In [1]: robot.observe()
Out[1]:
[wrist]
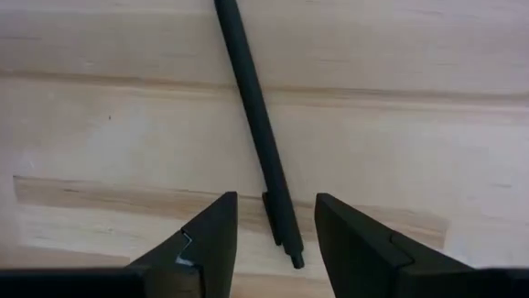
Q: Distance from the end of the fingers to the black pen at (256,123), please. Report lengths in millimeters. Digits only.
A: 52
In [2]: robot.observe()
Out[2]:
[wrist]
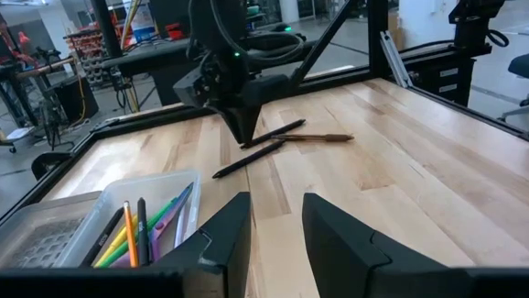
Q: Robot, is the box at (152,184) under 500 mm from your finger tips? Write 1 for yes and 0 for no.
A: 1
